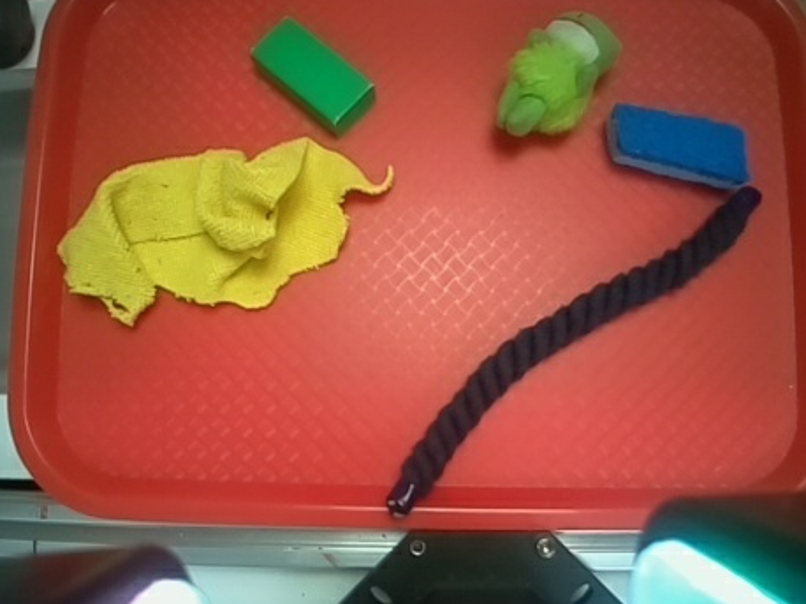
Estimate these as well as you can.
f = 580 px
how wide the green block is?
Answer:
About 0.030 m
How long do you think the green block is?
Answer:
About 0.063 m
